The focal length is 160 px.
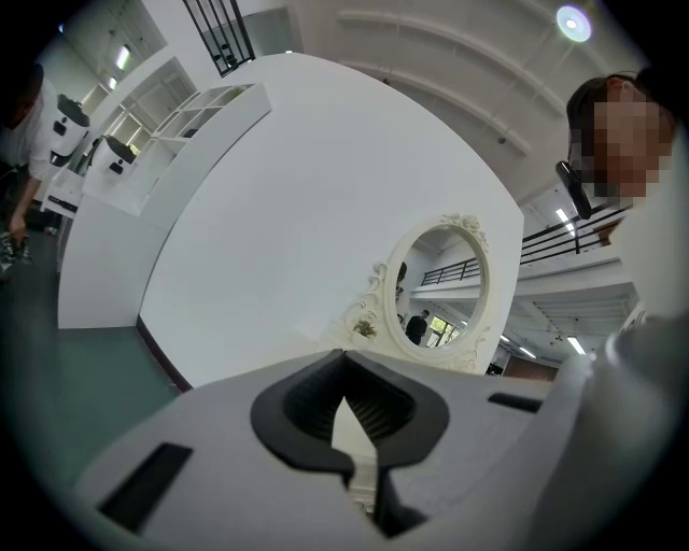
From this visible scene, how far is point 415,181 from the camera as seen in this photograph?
756 mm

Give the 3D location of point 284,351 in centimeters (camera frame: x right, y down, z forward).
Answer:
(-25.2, 32.2, 62.9)

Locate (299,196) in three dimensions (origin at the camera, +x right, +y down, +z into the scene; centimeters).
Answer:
(-21.8, -38.9, 73.6)

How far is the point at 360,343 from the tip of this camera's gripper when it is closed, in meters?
0.46

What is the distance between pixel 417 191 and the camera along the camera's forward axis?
0.75m

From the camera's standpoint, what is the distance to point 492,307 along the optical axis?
619mm

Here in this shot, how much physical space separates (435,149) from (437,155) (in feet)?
0.21

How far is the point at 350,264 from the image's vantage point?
0.69 meters

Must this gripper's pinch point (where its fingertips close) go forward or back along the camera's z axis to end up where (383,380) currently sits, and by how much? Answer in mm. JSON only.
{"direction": "back", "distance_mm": 39}

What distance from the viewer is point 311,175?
2.478 feet

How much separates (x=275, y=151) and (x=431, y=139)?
101.5 centimetres

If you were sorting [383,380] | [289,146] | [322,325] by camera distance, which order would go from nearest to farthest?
[383,380]
[322,325]
[289,146]

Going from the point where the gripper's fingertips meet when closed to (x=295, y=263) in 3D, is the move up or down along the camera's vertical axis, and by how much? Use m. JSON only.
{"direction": "up", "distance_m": 0.108}

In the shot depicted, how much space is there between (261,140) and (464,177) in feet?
4.32

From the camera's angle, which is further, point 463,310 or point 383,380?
point 463,310

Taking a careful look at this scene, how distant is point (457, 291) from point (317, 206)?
784mm

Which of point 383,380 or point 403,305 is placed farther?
point 403,305

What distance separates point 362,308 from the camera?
24.61 inches

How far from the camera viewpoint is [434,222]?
676 millimetres

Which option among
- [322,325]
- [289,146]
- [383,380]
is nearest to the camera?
[383,380]

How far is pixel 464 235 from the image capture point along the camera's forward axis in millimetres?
705

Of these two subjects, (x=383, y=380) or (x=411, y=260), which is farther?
(x=411, y=260)

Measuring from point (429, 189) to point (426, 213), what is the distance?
6.15 inches

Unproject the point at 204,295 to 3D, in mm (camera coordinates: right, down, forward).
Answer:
(-695, 99, 655)

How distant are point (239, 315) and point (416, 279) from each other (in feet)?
2.66

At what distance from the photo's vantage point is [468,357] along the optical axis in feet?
1.93

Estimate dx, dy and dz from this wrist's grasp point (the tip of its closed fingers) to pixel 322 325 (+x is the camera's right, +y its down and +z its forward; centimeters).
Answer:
(-9.8, 15.4, 54.1)
